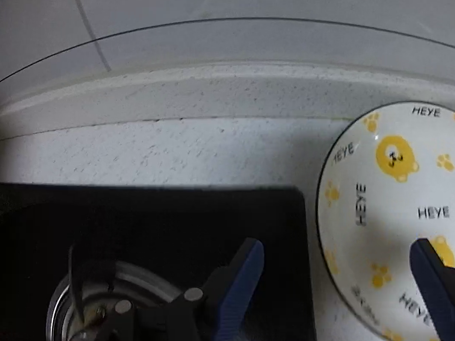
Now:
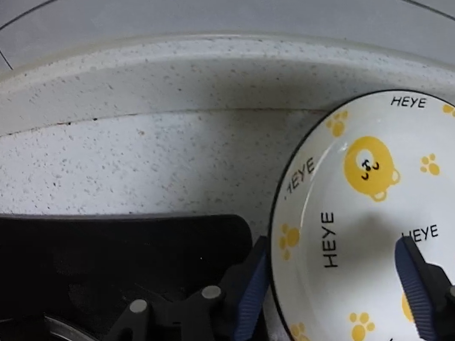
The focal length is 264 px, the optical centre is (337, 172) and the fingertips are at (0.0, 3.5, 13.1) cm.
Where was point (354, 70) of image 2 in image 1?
[379, 87]
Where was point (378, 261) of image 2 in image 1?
[398, 228]
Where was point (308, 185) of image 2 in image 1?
[347, 162]
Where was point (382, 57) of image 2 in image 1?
[398, 77]
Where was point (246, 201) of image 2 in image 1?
[301, 179]
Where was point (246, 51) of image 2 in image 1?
[304, 74]
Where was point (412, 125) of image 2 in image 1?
[430, 130]
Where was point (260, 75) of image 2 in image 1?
[313, 91]
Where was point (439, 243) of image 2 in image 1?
[450, 223]
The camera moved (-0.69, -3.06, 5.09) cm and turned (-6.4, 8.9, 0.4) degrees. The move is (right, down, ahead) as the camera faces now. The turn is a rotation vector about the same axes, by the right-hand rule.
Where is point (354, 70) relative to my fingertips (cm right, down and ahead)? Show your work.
Same point in image 1: (379, 87)
Lens distortion: too large to triangulate
Depth by eye ≈ 14.1 cm
Right of the camera ≈ 1.0 cm
Down from the camera ≈ -5.8 cm
From the fingertips = (right, down, depth) - fingertips = (1.0, -5.8, 14.1) - (0.0, 3.5, 13.1) = (1.0, -9.3, 1.0) cm
Between the fingers? no
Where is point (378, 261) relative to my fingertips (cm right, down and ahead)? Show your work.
Same point in image 1: (398, 228)
Lens distortion: small
Corrected for the turn = (398, 228) rotated by (6.4, -8.9, -0.4) degrees = (356, 197)
Parallax in y = 197 - 261 = -64 px
Pixels from centre = 197 - 172 = 25 px
Depth = (focal length · move down - pixels from centre · move ahead) / parallax = (264 · (-3.06) - 25 · 5.09) / (-64) = (-807.84 - 127.25) / (-64) = -935.09 / (-64) = 14.6 cm
Right of the camera ≈ 2.4 cm
Down from the camera ≈ 5.2 cm
From the fingertips = (right, down, depth) - fingertips = (2.4, 5.2, 14.6) - (0.0, 3.5, 13.1) = (2.4, 1.7, 1.5) cm
Between the fingers? no
